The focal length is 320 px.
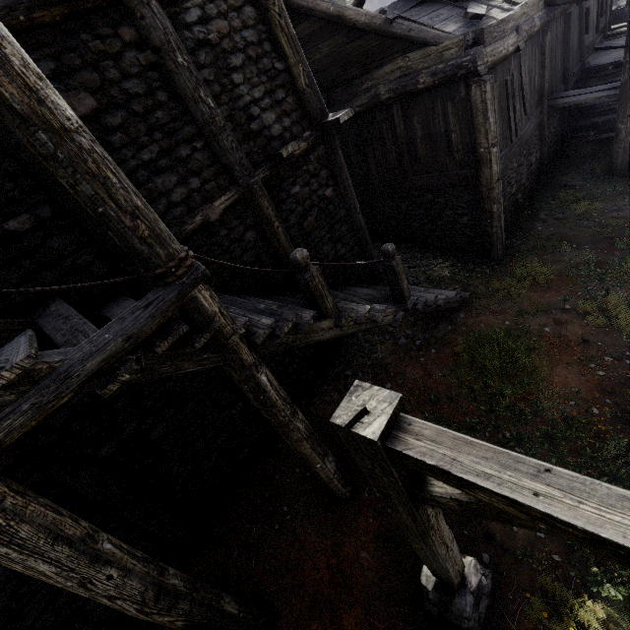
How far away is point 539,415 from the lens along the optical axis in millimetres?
5844

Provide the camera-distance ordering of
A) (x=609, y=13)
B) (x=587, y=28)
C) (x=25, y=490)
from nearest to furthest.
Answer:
1. (x=25, y=490)
2. (x=587, y=28)
3. (x=609, y=13)

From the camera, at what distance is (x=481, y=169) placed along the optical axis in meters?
8.05

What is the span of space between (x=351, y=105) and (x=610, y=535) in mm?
10773

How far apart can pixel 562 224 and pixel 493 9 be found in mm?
6087

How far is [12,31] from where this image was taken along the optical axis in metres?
3.54

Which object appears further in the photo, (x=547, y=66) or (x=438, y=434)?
(x=547, y=66)

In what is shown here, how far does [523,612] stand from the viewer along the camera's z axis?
4141mm

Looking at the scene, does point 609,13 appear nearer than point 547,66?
No

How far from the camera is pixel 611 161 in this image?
33.9 ft

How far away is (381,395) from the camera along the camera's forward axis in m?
1.68

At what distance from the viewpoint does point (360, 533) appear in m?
5.48

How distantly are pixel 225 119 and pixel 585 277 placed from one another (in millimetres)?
8962

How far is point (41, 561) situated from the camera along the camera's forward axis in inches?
103

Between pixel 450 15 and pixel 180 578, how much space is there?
40.0 ft

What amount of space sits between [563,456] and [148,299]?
6.62 m

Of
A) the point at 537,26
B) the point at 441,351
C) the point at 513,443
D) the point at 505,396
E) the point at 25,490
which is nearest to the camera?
the point at 25,490

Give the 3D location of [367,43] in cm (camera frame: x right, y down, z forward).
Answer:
(136, -702, 816)

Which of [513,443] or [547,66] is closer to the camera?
[513,443]

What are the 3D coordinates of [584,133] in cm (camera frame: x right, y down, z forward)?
(1040, -702, 1217)

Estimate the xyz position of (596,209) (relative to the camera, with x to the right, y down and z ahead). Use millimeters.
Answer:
(8441, -3178, 9461)

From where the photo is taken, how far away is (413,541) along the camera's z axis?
285 centimetres

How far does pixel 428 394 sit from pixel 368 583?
11.9 feet
